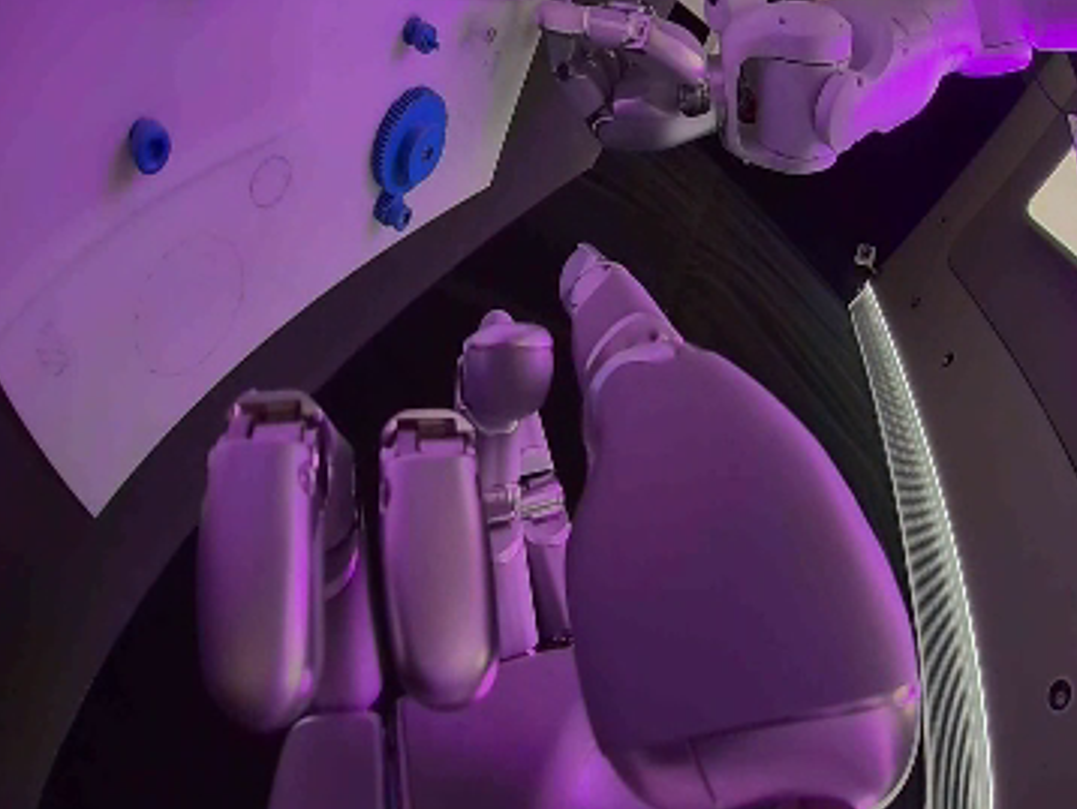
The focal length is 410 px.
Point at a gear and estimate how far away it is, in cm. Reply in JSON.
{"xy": [407, 145], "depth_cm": 21.2}
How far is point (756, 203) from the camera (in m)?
2.446
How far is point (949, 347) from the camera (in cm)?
174.9
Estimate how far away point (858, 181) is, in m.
2.345
